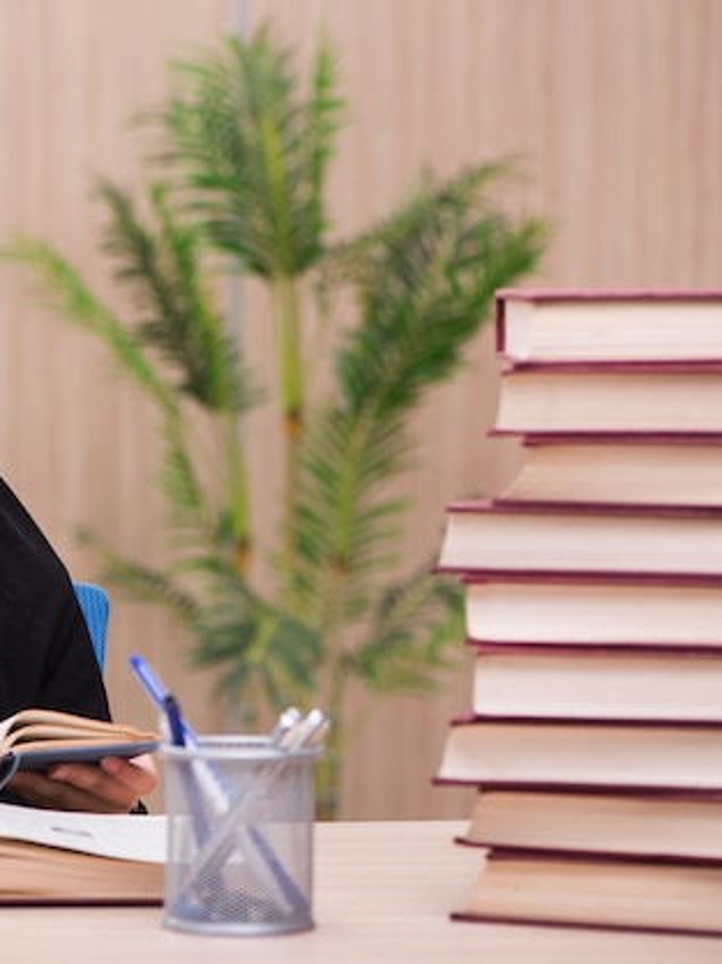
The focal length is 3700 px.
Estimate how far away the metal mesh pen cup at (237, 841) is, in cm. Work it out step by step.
Edge pixels: (240, 736), (240, 936)
Actual span across the view ≈ 10.4 cm
Apparent span = 936 - 736 = 200 px
Distance = focal length * actual span / apparent span = 3700 * 10.4 / 200 = 192.4 cm
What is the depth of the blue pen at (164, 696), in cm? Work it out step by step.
Edge pixels: (139, 654), (185, 748)
Actual span across the view ≈ 5.4 cm
Apparent span = sqrt((185 - 139)^2 + (748 - 654)^2) = 105 px
Distance = focal length * actual span / apparent span = 3700 * 5.4 / 105 = 190.3 cm
